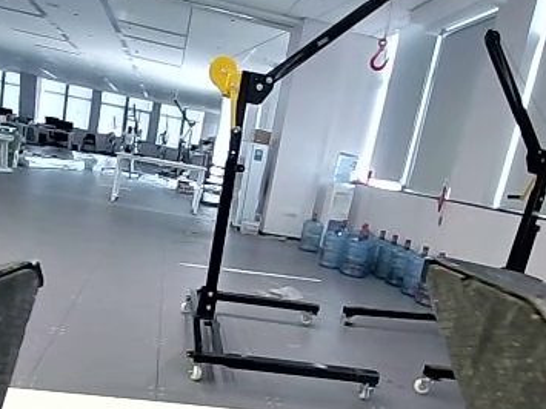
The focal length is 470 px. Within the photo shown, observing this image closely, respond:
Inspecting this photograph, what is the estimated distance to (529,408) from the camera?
0.229 ft

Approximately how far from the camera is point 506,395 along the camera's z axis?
0.07m

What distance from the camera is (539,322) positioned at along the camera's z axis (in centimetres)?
7.0

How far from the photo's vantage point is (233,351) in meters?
2.27
